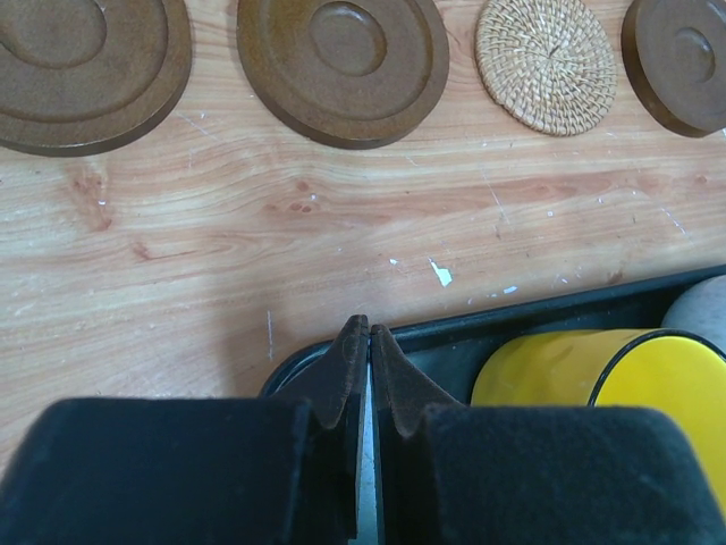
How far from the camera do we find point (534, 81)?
25.9cm

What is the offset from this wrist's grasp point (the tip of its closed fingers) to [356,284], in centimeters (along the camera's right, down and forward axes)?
(-0.6, -1.5, 7.0)

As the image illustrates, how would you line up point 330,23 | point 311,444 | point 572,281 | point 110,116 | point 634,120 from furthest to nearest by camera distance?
point 634,120 > point 572,281 > point 330,23 > point 110,116 > point 311,444

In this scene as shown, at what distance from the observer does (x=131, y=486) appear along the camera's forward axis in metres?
0.030

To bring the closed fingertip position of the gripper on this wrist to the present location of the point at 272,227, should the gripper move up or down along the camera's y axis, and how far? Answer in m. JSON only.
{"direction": "up", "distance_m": 0.042}

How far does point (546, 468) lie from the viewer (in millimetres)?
31

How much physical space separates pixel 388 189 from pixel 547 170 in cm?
10.3

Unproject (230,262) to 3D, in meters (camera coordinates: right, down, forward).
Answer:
(-0.063, -0.006, 0.202)

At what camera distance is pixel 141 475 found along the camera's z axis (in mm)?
31

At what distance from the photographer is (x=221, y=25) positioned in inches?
8.33

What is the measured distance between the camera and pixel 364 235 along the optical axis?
22.3 cm

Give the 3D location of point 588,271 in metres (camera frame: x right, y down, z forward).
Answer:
(0.130, -0.003, 0.263)

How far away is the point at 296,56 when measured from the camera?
21.2 centimetres

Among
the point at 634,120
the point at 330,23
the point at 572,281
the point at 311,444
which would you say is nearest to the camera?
the point at 311,444

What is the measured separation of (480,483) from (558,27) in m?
0.310

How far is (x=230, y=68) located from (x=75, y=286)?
0.398 feet

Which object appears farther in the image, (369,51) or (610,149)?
(610,149)

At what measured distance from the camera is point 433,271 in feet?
0.762

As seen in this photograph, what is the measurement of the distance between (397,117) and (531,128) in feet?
0.297

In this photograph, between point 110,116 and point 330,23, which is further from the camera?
point 330,23

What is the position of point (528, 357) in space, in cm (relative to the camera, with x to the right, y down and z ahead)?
(7.0, 3.6, 19.7)

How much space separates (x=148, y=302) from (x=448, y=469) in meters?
0.188

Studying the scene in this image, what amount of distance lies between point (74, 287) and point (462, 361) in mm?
182

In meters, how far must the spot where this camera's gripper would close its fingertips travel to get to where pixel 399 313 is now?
0.076

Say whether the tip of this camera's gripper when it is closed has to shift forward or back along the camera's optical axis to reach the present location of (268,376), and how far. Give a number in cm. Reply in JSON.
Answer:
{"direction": "forward", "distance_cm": 5.2}

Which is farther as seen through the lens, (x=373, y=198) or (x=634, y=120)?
(x=634, y=120)

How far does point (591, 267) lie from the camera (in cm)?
26.4
